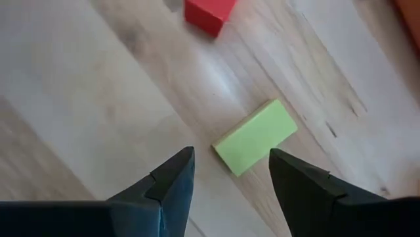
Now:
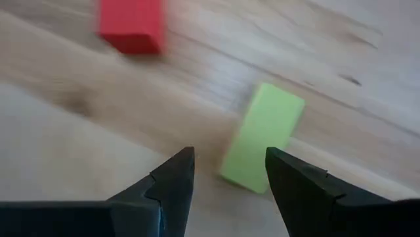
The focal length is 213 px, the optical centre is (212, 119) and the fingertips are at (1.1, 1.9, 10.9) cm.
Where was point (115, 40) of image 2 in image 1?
[191, 9]
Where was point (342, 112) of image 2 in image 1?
[315, 151]
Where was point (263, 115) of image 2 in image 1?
[263, 124]
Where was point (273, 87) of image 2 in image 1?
[282, 108]
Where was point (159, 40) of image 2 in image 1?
[222, 28]
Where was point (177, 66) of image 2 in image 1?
[221, 52]
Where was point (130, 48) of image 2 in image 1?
[197, 21]
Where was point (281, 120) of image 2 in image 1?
[275, 133]
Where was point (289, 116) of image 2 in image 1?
[281, 134]
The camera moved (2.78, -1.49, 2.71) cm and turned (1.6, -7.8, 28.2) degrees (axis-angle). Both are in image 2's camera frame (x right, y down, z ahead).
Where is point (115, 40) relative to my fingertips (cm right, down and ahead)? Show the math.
In image 1: (191, 9)
Lens distortion: small
Without the rotation = (191, 9) rotated by (-1.6, 7.8, -28.2) degrees = (173, 34)
Disparity in x = 173 − 115 = 58 px
Pixels from centre = 173 − 212 = -39 px
Depth = (focal length × move right − pixels from centre × move ahead) / disparity = (213 × 2.78 − (-39) × 2.71) / 58 = (592.14 − (-105.69)) / 58 = 697.83 / 58 = 12.0 cm
Right of the camera = (x − centre x) × depth / focal length = (115 − 212) × 12.0 / 213 = -5.5 cm
Down from the camera = (y − centre y) × depth / focal length = (40 − 119) × 12.0 / 213 = -4.5 cm
From the fingertips = (right, down, depth) − fingertips = (-5.5, -4.5, 12.0) − (1.1, 1.9, 10.9) = (-6.6, -6.4, 1.1) cm
Between the fingers? no
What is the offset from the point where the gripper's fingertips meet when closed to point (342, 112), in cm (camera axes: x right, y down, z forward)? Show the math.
In image 1: (315, 151)
Lens distortion: small
Without the rotation = (315, 151) rotated by (-1.6, 7.8, -28.2) degrees = (357, 95)
Disparity in y = 95 − 112 = -17 px
Pixels from centre = 95 − 119 = -24 px
Depth = (focal length × move down − pixels from centre × move ahead) / disparity = (213 × (-1.49) − (-24) × 2.71) / (-17) = (-317.37 − (-65.04)) / (-17) = -252.33 / (-17) = 14.8 cm
Right of the camera = (x − centre x) × depth / focal length = (342 − 212) × 14.8 / 213 = 9.0 cm
Down from the camera = (y − centre y) × depth / focal length = (112 − 119) × 14.8 / 213 = -0.5 cm
From the fingertips = (right, down, depth) − fingertips = (9.0, -0.5, 14.8) − (1.1, 1.9, 10.9) = (7.9, -2.4, 3.9) cm
Between the fingers? no
